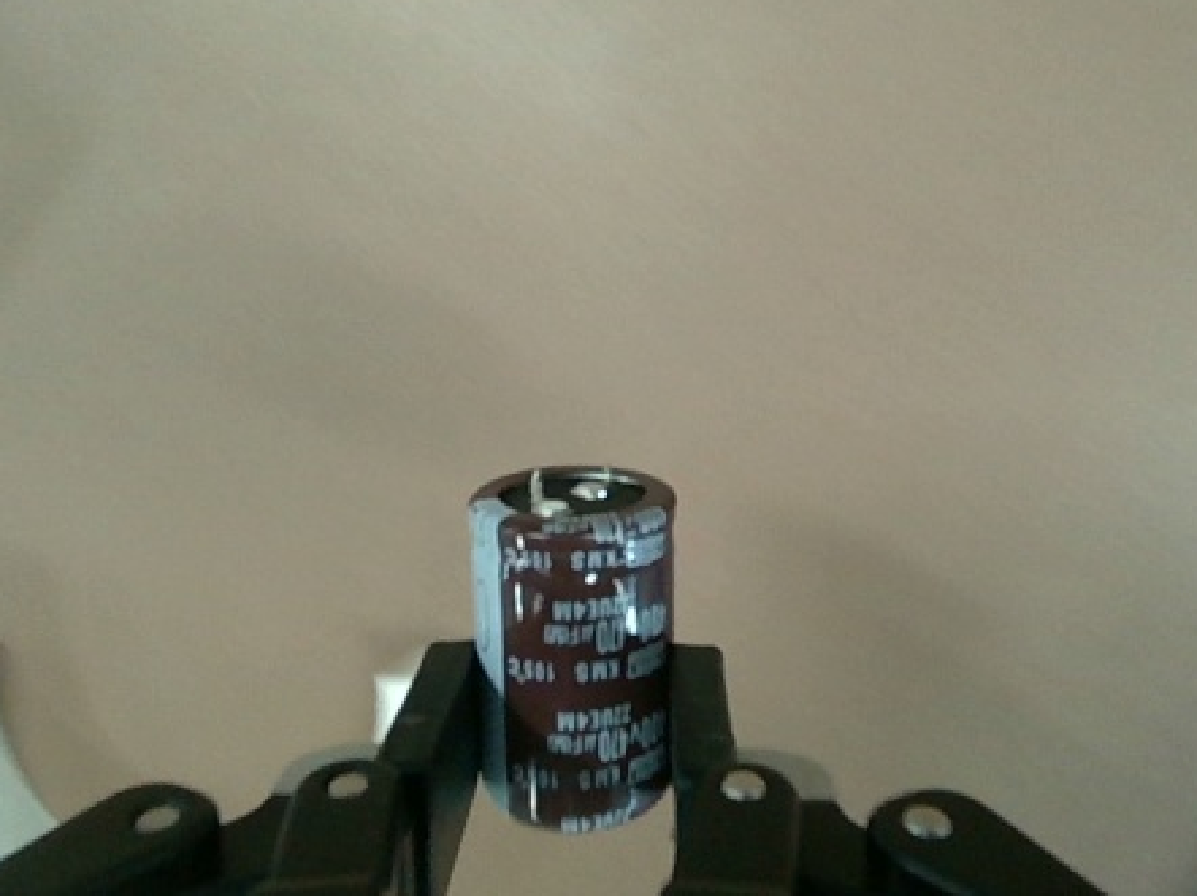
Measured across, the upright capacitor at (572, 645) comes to 2.8 cm.
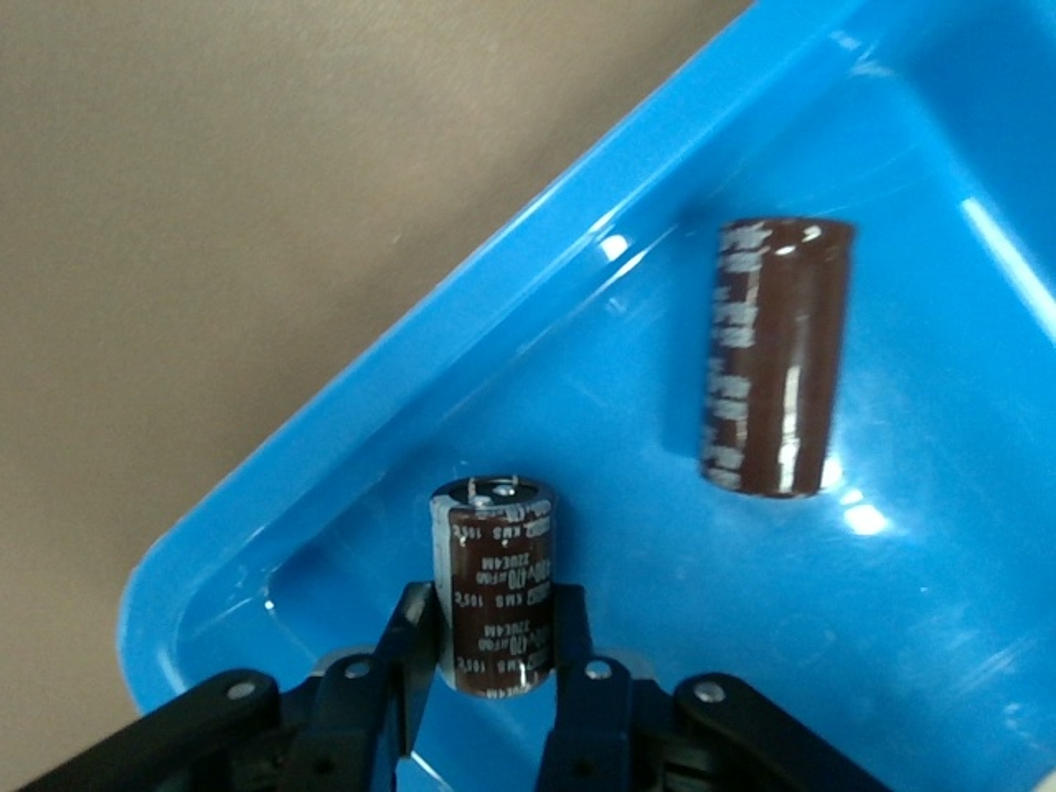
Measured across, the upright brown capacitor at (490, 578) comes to 2.7 cm.
